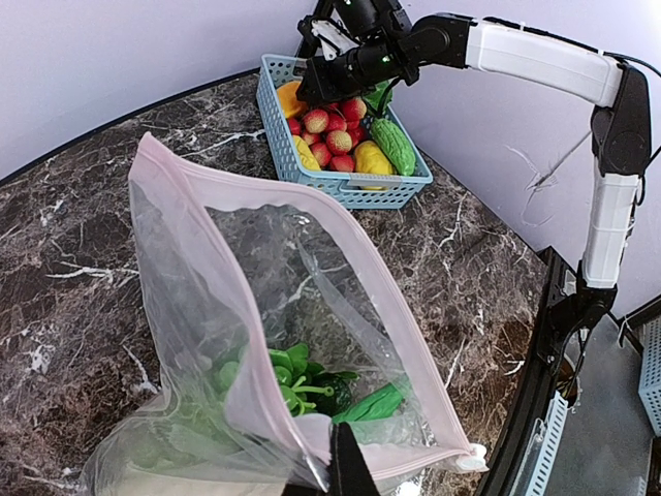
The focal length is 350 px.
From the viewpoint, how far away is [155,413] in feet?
0.866

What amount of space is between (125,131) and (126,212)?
0.154 metres

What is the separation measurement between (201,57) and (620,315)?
1060 mm

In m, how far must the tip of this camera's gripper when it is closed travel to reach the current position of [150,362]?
0.280

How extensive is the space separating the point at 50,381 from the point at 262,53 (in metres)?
0.694

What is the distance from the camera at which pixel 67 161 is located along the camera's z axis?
388 mm

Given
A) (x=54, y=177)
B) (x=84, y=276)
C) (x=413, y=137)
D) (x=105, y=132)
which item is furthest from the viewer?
(x=413, y=137)

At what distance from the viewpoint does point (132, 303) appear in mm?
332

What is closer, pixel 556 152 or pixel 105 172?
pixel 105 172

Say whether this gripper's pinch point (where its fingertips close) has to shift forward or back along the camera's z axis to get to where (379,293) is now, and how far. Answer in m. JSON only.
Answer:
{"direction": "forward", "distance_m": 0.061}

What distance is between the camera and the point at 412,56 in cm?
34.8

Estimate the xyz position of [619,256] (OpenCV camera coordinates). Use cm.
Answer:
(41.8, 1.0, 37.5)

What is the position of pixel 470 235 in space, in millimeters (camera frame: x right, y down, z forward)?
(262, -25, 586)

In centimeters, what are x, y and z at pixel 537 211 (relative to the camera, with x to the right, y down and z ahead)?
(46.5, -8.2, 66.4)

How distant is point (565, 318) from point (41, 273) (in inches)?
29.49

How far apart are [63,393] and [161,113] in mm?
425

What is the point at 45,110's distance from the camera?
0.355 meters

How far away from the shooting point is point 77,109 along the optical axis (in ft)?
1.317

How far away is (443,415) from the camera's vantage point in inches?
5.68

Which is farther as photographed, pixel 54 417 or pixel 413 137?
pixel 413 137

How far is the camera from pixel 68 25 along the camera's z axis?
0.982 ft

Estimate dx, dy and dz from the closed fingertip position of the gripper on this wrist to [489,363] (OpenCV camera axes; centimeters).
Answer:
(23.4, 10.7, 35.4)

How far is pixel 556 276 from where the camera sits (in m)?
0.626

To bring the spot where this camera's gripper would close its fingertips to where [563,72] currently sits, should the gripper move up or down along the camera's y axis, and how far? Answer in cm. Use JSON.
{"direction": "up", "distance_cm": 24.2}

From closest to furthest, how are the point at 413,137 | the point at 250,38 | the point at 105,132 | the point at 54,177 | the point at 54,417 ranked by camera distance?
the point at 54,417 < the point at 54,177 < the point at 105,132 < the point at 250,38 < the point at 413,137

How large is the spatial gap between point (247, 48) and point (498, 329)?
0.678m

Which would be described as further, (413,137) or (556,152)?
(413,137)
